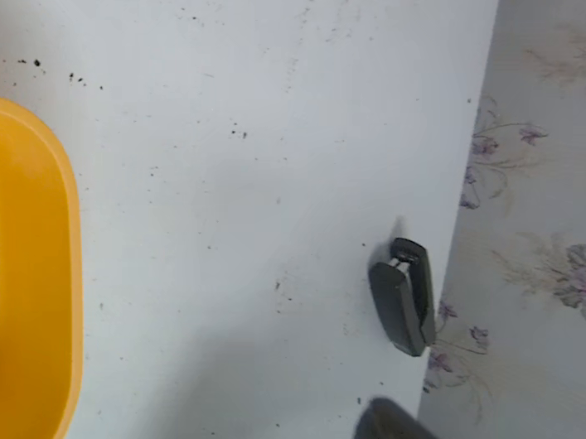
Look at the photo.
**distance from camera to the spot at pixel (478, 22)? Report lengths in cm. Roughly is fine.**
64 cm

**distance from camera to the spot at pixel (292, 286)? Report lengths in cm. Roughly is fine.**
48 cm

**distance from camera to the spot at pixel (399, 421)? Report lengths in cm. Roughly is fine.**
10 cm

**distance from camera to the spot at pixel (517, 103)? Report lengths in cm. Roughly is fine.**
74 cm

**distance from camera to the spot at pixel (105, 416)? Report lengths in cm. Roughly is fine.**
35 cm

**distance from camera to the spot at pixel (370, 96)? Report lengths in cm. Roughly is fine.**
51 cm

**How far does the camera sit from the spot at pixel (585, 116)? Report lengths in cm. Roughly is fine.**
71 cm

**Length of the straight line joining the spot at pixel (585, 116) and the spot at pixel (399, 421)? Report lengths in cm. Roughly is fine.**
68 cm

